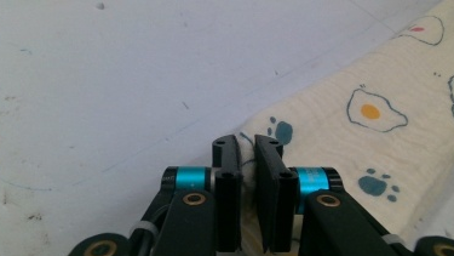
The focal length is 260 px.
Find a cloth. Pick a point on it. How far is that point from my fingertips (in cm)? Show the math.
Where the fingertips would meet: pixel (241, 163), depth ~ 11.4 cm
Cloth: pixel (378, 124), depth ~ 12.5 cm
Forward = object depth - fingertip depth = 12.5 - 11.4 = 1.1 cm
Right of the fingertips ~ 6.6 cm
Down from the fingertips ~ -1.8 cm
Total distance = sqrt(forward**2 + right**2 + down**2) = sqrt(1.1**2 + 6.6**2 + (-1.8)**2) = 6.9 cm
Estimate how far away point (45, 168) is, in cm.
11.7
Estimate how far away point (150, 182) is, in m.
0.120
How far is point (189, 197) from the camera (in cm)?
7.1
